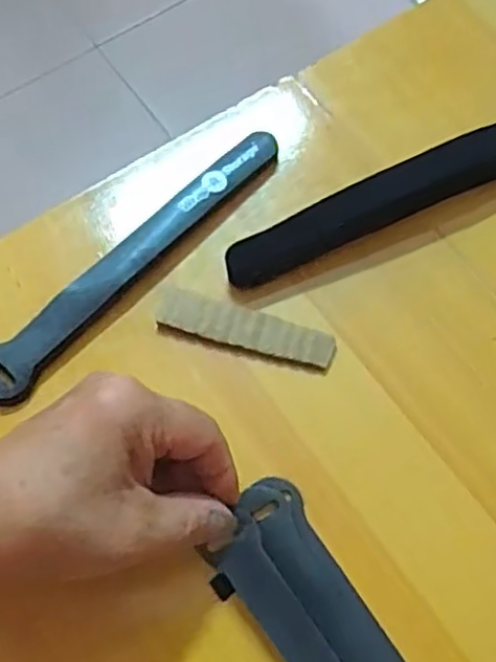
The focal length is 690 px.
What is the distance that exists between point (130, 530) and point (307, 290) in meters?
0.162

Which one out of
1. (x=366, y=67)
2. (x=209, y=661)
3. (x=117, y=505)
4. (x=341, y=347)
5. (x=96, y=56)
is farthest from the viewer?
(x=96, y=56)

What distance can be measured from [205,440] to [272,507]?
0.202ft

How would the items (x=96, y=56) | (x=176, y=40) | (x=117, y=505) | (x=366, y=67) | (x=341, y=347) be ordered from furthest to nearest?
(x=176, y=40)
(x=96, y=56)
(x=366, y=67)
(x=341, y=347)
(x=117, y=505)

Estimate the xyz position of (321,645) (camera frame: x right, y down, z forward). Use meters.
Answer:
(0.031, 0.134, 0.286)

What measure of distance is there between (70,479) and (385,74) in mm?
299

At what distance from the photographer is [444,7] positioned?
1.397 ft

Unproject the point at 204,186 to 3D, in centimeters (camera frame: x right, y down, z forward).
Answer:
(-2.3, -7.4, 36.4)

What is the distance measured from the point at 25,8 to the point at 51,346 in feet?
4.474

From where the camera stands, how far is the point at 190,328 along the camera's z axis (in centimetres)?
33.8

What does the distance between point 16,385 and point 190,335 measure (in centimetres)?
8.6

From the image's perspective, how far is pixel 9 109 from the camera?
1.073m

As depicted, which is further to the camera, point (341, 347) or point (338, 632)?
point (341, 347)

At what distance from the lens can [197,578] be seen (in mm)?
293

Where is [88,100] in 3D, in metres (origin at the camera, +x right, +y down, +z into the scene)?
(-0.254, -0.364, 1.124)

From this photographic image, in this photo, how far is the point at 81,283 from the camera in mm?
343

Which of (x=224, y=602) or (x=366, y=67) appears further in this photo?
(x=366, y=67)

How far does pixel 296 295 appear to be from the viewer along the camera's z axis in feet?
1.157

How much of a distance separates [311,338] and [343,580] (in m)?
0.113

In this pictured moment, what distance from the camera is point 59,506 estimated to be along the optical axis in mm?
230

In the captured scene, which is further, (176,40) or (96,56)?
(176,40)

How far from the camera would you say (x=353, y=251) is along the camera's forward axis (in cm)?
36.1

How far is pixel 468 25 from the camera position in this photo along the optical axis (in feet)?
1.377
